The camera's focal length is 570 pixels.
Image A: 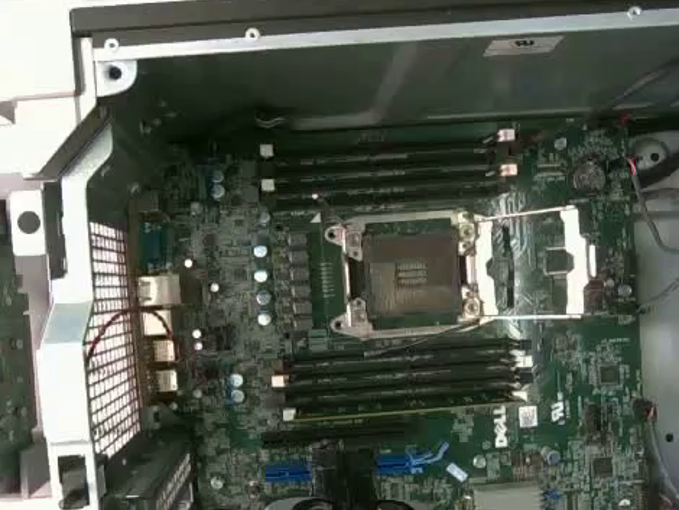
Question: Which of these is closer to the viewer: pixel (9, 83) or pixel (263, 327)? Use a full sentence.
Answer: Between pixel (9, 83) and pixel (263, 327), the lens is nearest to pixel (9, 83).

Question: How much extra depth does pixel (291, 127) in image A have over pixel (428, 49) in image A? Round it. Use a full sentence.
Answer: Seen from the camera, pixel (291, 127) in image A lies further off than pixel (428, 49) in image A by about 0.10 meters.

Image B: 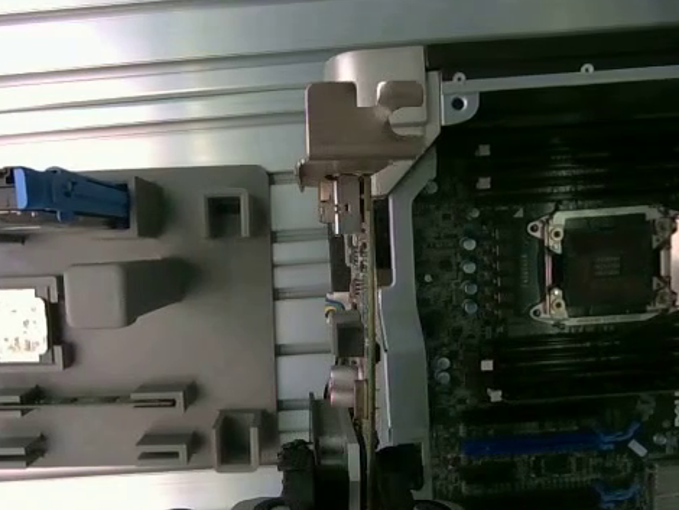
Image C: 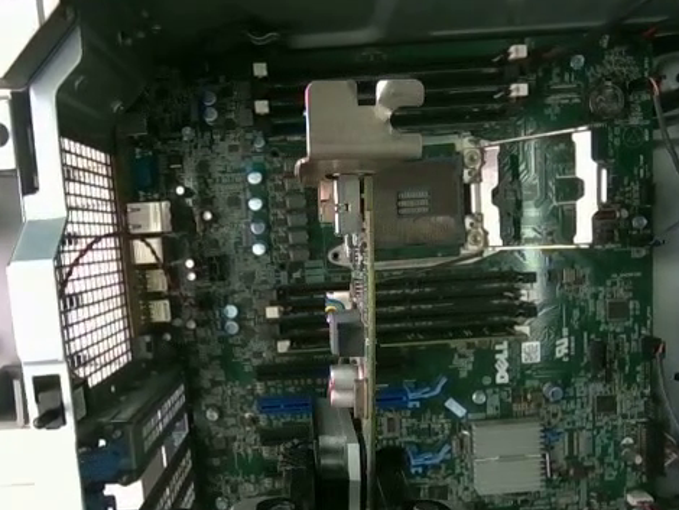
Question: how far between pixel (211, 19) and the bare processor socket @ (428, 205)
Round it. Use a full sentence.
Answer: The distance from pixel (211, 19) to the bare processor socket @ (428, 205) is 0.15 meters.

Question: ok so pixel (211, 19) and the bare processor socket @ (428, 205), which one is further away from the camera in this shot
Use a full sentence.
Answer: Ranking pixel (211, 19) and the bare processor socket @ (428, 205) by depth, the farther comes out as the bare processor socket @ (428, 205).

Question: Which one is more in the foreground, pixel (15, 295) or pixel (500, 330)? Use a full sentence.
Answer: Between pixel (15, 295) and pixel (500, 330), the one that comes first in depth is pixel (15, 295).

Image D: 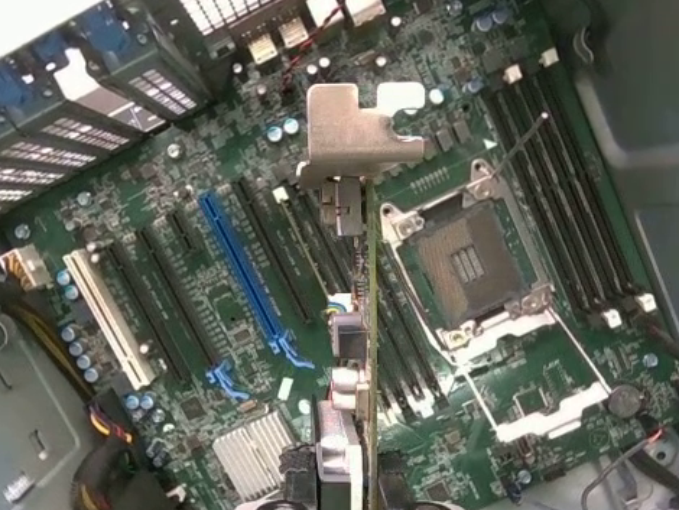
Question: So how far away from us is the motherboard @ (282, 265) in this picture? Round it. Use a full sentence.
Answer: The motherboard @ (282, 265) lies at roughly 0.32 meters from the camera.

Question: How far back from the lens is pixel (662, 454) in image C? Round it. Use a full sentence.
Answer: From the lens, pixel (662, 454) in image C is about 0.35 meters away.

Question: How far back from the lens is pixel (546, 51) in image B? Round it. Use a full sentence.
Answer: Seen from the camera, pixel (546, 51) in image B lies at a depth of 0.23 meters.

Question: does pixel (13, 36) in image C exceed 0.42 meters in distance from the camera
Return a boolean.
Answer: False

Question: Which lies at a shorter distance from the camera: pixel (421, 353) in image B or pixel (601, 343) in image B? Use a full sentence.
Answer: Between pixel (601, 343) in image B and pixel (421, 353) in image B, the nearer to the camera turns out to be pixel (421, 353) in image B.

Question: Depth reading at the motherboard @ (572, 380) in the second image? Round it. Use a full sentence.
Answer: Measured from the camera, the motherboard @ (572, 380) in the second image is 0.38 meters away.

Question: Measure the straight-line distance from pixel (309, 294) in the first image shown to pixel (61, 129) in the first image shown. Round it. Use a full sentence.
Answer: Between pixel (309, 294) in the first image shown and pixel (61, 129) in the first image shown, the distance is 0.18 meters.

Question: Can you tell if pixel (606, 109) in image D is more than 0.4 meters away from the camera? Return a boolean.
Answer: False

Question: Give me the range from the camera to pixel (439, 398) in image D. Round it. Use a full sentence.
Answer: Measured from the camera, pixel (439, 398) in image D is 0.32 meters away.

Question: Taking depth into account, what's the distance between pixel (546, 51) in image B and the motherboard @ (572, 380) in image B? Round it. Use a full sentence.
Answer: Between pixel (546, 51) in image B and the motherboard @ (572, 380) in image B, the distance is 0.23 meters.

